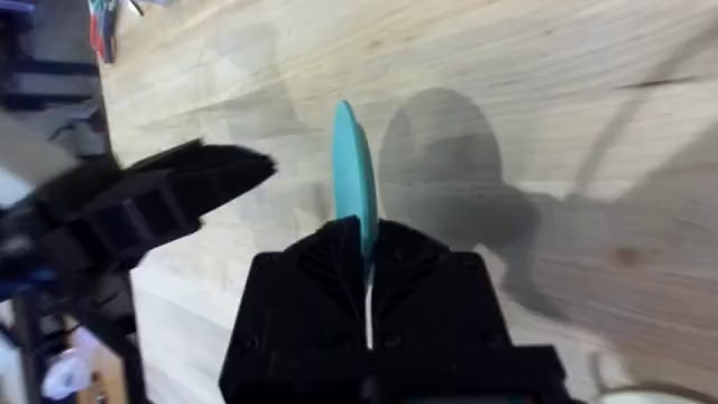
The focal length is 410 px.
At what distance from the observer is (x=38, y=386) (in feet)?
5.40

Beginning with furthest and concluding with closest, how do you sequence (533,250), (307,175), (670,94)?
1. (307,175)
2. (533,250)
3. (670,94)

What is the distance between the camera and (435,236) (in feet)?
0.94

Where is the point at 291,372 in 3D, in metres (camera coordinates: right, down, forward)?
(-0.018, 0.044, 0.103)

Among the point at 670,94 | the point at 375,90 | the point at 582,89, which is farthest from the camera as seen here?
the point at 375,90

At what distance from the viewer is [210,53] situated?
0.45 metres

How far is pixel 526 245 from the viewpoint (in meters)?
0.24

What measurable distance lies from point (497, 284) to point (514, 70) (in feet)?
0.43

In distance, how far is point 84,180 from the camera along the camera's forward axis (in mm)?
251

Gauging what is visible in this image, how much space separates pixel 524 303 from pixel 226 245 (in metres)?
0.36

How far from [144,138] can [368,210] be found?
55.9 centimetres

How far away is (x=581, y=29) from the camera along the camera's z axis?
206mm

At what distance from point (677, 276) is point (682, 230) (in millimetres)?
23

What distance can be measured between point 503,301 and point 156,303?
2.015 ft

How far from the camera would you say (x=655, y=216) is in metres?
0.20

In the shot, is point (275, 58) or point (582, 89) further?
point (275, 58)

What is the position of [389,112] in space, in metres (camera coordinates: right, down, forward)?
(0.019, -0.060, 0.297)

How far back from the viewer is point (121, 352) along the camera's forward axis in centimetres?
114.6

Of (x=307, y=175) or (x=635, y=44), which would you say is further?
(x=307, y=175)

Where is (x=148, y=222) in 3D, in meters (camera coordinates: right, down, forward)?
(-0.121, 0.015, 0.231)

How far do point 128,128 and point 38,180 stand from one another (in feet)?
1.57

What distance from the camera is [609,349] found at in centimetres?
22.1

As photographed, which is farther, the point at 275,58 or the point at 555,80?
the point at 275,58
